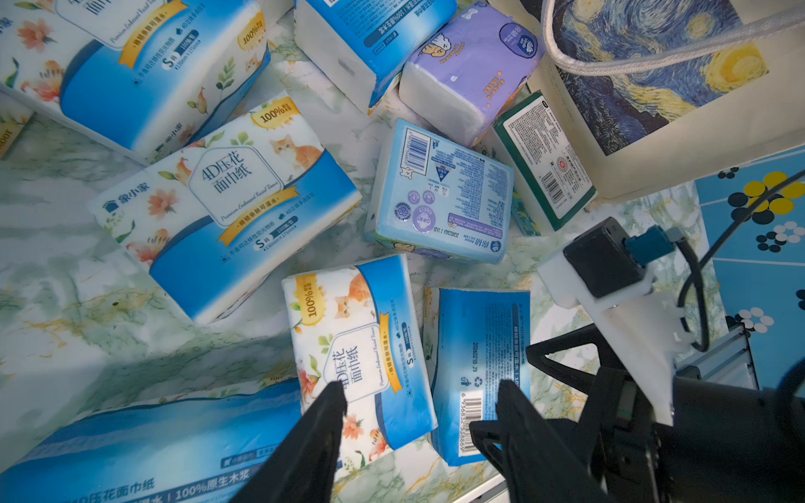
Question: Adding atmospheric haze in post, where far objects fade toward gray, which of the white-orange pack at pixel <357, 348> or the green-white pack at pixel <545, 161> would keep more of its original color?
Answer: the white-orange pack

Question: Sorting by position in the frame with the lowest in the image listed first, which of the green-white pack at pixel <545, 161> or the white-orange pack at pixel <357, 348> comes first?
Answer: the white-orange pack

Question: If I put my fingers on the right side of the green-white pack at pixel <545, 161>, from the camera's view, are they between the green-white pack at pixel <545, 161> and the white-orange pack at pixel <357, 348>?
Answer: no

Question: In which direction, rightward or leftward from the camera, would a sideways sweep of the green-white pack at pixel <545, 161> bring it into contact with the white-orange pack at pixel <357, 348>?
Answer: leftward

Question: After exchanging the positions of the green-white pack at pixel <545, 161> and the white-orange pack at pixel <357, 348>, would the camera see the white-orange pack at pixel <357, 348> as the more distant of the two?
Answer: yes

